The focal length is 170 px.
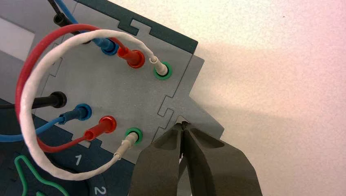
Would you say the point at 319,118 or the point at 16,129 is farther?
the point at 319,118

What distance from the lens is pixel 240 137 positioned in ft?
0.720

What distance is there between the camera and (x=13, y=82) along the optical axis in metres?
0.144

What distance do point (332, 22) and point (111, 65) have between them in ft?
0.816

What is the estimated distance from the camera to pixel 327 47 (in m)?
0.202

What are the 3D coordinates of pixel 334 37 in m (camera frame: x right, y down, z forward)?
(0.188, -0.069, 0.200)

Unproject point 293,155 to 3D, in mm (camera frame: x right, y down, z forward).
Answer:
(153, 74, 217)

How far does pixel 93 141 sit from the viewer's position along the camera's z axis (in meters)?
0.144

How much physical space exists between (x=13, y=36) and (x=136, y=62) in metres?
0.106

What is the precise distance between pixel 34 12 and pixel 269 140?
27.4cm

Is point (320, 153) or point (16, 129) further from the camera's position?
point (320, 153)

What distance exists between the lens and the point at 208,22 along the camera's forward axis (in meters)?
0.208

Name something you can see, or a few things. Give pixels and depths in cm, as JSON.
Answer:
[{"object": "grey jack plate", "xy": [114, 87], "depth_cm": 13.7}, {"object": "white lead", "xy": [29, 130], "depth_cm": 6.4}]

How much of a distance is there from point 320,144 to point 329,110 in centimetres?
4.3

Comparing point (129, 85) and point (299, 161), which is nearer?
point (129, 85)

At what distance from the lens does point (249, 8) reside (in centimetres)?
20.3

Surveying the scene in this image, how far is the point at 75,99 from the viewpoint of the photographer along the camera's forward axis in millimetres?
141

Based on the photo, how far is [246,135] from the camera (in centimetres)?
21.9
